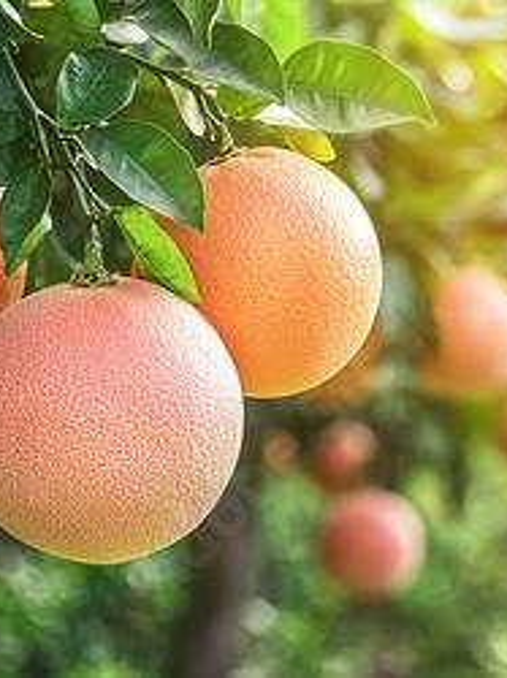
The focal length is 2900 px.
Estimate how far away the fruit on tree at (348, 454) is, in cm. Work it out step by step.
Opposite edges: (343, 419), (343, 488)
Actual size: about 9.0 cm
Size in the image = 488 - 419 = 69 px
Depth = focal length * actual size / size in the image = 2900 * 9.0 / 69 = 378.3 cm
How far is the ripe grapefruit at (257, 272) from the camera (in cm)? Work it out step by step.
Opposite edges: (225, 155), (342, 370)
Actual size: about 9.9 cm
Size in the image = sqrt((342 - 225)^2 + (370 - 155)^2) = 245 px
Depth = focal length * actual size / size in the image = 2900 * 9.9 / 245 = 117.2 cm
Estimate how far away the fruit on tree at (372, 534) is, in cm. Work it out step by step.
Opposite edges: (372, 487), (372, 596)
Actual size: about 13.5 cm
Size in the image = 596 - 487 = 109 px
Depth = focal length * actual size / size in the image = 2900 * 13.5 / 109 = 359.2 cm
